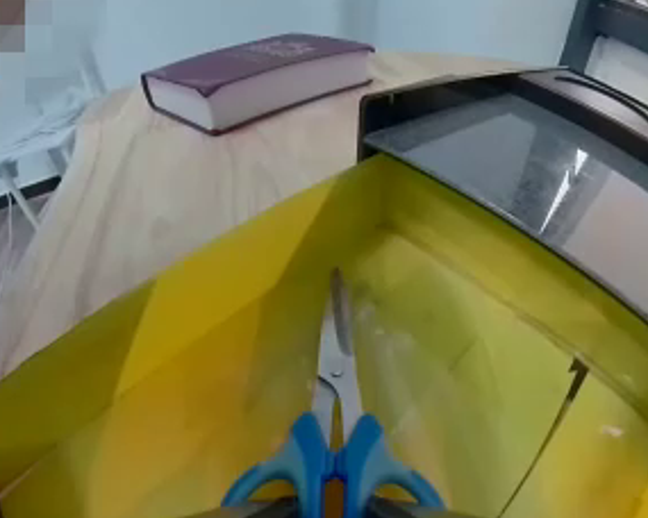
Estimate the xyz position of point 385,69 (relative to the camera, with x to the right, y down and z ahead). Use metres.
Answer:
(0.084, -0.272, 0.473)

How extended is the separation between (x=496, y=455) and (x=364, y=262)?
11.4cm

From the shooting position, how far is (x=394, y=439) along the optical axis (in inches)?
4.56

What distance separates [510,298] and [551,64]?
0.970 meters

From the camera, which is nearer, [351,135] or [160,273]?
[160,273]

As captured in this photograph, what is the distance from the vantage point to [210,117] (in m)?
0.306

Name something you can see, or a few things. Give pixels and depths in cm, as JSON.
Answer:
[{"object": "yellow container", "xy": [173, 366], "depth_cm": 13.9}, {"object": "blue scissors", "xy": [335, 453], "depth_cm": 10.7}]

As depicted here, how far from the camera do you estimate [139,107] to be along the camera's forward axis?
1.334ft

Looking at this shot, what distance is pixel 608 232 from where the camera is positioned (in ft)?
0.388

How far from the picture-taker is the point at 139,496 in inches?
3.93

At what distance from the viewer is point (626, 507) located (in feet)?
0.278

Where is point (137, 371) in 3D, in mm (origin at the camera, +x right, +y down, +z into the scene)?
(-80, 45, 130)

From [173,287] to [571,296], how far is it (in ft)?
0.526

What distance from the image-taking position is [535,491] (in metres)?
0.096

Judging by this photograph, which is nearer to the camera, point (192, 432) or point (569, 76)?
point (192, 432)

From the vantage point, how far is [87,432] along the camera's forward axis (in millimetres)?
116

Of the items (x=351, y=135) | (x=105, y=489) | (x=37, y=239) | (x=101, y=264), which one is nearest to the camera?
(x=105, y=489)

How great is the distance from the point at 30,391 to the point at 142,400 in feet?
0.148
